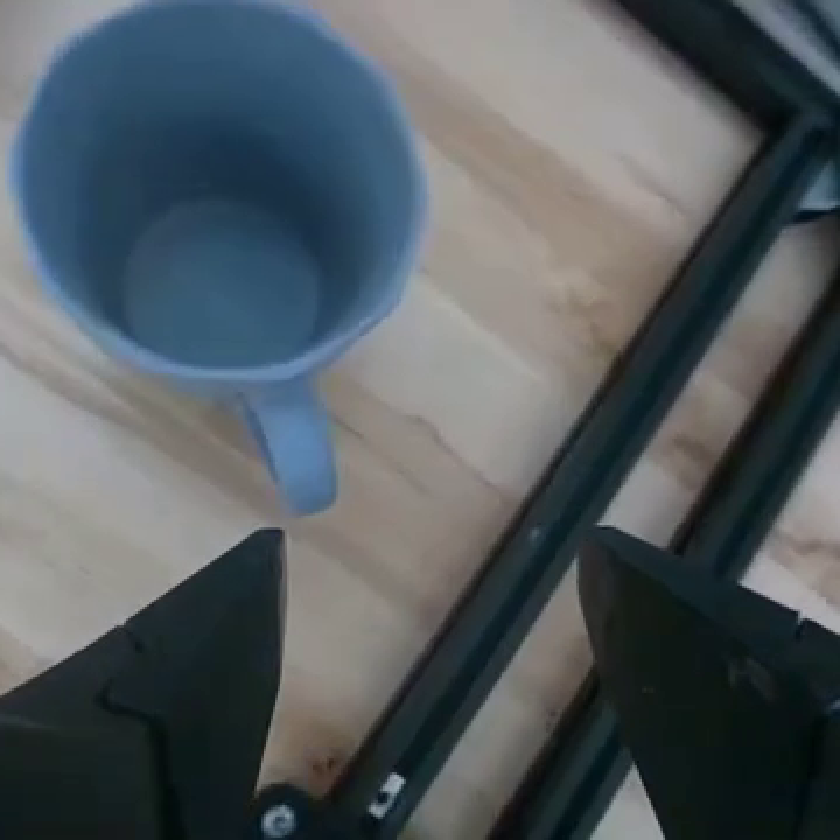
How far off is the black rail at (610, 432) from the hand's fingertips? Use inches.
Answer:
Around 6.7 in, I'd say.
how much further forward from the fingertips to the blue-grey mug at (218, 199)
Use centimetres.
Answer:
Still 16.7 cm.
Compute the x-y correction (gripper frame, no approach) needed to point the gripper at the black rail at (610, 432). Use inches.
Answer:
In the gripper's frame, pointing the fingers straight at the black rail at (610, 432) calls for a shift of 3.0 in right and 1.5 in down.
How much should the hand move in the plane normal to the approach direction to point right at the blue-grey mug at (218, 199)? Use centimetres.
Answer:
The gripper should go 5.9 cm left and 3.7 cm up.
